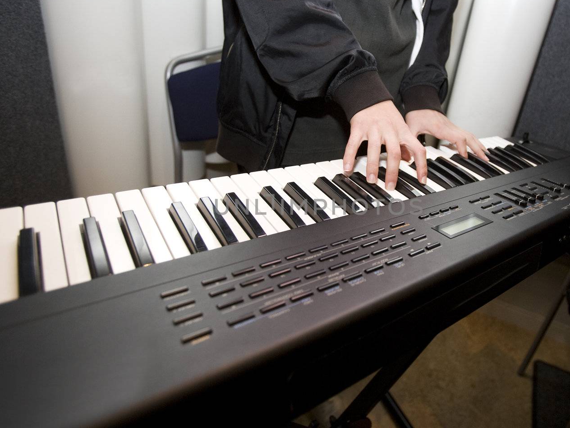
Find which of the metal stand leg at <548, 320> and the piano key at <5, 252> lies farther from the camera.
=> The metal stand leg.
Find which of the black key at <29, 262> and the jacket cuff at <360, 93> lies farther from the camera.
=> The jacket cuff.
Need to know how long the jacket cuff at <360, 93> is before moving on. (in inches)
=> 3.5 in.
